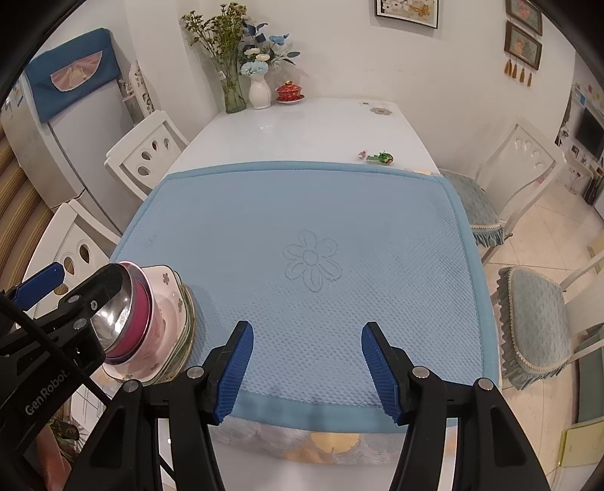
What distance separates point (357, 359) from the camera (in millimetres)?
272

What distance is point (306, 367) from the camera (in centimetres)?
27.2

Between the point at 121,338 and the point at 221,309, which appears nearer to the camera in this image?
the point at 121,338

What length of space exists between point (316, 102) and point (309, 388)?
96.7 centimetres

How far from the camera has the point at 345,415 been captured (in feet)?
0.769

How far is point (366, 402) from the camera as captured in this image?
0.240 m

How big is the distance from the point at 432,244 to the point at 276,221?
0.898 ft

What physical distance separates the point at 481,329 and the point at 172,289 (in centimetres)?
46.2

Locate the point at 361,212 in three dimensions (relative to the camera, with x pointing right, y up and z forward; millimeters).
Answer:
(102, 99, 400)

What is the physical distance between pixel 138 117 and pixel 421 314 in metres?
1.457

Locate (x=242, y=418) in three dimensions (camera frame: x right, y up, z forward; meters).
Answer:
(-0.077, -0.187, 0.240)

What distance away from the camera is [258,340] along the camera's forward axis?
0.296 meters

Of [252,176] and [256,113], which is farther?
[256,113]

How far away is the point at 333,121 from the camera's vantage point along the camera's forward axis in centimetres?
65.2

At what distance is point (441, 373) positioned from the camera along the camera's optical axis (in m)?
0.244

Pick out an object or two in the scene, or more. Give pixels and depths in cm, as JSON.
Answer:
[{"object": "pink bowl", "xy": [142, 302], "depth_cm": 21.9}]

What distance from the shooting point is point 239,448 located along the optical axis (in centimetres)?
22.2

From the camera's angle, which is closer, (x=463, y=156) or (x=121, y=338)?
(x=121, y=338)
